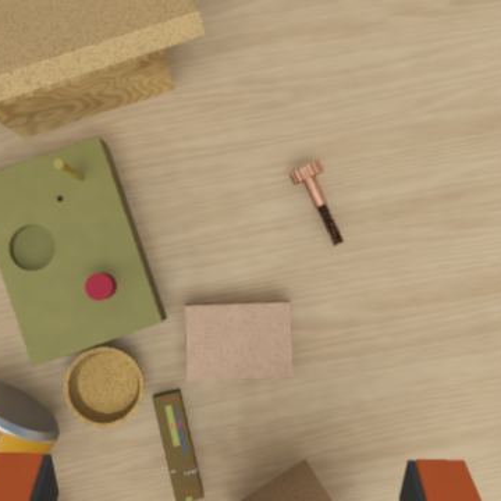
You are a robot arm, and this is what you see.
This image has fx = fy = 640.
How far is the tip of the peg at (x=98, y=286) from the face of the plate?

approximately 0.7 inches

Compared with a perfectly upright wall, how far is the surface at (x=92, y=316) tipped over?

approximately 90 deg

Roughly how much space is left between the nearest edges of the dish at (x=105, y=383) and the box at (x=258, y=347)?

approximately 1.2 inches

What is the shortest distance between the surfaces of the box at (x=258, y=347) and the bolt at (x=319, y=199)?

approximately 2.0 inches

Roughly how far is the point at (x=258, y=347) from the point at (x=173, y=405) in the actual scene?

approximately 2.9 inches

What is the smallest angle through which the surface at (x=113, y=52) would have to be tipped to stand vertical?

approximately 39 deg

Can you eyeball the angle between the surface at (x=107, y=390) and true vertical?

approximately 90 deg

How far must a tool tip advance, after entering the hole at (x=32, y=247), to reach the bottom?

approximately 0.4 inches

